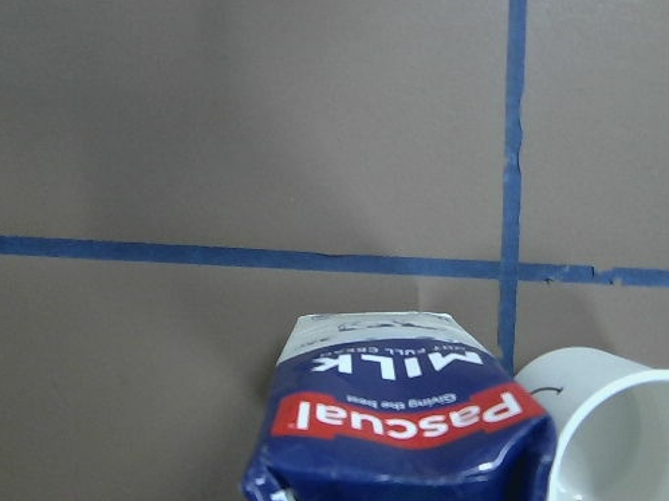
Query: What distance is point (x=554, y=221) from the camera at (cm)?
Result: The depth is 33.5 centimeters.
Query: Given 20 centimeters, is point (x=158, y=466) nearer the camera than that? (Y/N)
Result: N
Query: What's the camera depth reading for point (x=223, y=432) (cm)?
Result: Roughly 32.9 centimeters from the viewpoint.
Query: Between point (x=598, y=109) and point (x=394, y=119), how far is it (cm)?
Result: They're about 11.3 centimeters apart.
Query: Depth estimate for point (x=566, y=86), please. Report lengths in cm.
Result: The camera is 33.5 centimeters from point (x=566, y=86).
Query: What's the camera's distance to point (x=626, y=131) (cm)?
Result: 33.6 centimeters or so.
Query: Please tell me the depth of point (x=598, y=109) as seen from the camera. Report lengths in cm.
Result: 33.6 centimeters or so.
